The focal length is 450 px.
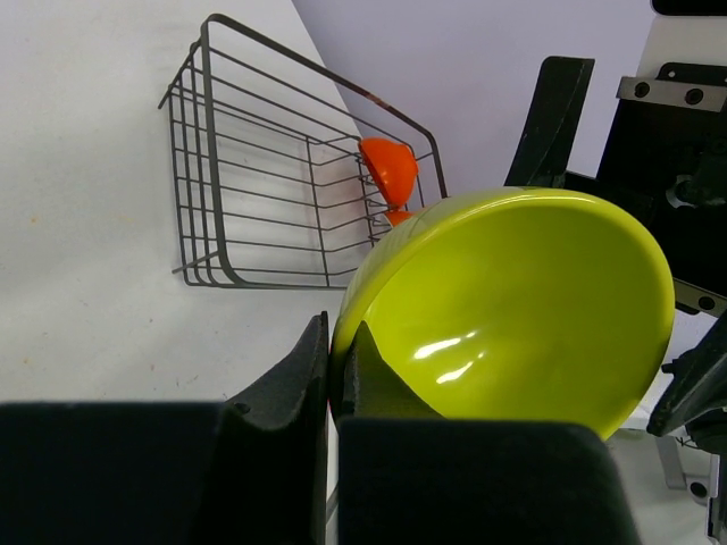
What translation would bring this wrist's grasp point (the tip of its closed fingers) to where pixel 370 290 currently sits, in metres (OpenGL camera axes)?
(0.008, 0.014, 0.034)

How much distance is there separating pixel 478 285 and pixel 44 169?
0.369 metres

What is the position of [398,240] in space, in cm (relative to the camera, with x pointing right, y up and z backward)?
(1.0, 1.0, -12.3)

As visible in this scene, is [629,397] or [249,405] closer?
[249,405]

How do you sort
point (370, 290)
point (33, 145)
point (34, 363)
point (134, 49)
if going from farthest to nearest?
point (134, 49)
point (33, 145)
point (34, 363)
point (370, 290)

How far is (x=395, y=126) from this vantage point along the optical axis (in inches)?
28.82

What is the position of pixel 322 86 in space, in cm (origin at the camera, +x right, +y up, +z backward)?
(-6.2, 29.2, -68.5)

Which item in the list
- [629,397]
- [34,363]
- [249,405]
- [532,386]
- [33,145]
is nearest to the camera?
[249,405]

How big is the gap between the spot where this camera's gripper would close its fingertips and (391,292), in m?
0.023

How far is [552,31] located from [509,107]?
0.110 m

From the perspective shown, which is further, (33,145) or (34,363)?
(33,145)

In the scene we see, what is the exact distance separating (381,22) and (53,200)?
53.6 centimetres

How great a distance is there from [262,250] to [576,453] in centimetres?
50.5

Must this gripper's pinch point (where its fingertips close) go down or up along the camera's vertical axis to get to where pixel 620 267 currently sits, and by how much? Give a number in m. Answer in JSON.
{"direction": "up", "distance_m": 0.020}

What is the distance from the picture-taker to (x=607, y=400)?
158mm

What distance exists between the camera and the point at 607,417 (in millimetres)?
156

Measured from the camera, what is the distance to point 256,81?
0.572 m

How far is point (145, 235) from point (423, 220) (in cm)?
36.3

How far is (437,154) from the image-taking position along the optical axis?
68.8 cm

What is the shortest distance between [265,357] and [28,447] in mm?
468

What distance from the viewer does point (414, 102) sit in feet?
2.354

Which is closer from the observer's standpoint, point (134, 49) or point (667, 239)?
point (667, 239)

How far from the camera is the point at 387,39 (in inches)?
26.97

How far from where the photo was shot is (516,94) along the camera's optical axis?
2.114 ft

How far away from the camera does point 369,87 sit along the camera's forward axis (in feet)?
2.416

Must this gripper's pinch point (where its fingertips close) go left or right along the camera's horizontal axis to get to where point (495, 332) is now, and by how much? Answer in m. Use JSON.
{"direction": "right", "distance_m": 0.060}

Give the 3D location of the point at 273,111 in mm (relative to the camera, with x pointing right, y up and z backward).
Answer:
(-117, 215, -582)
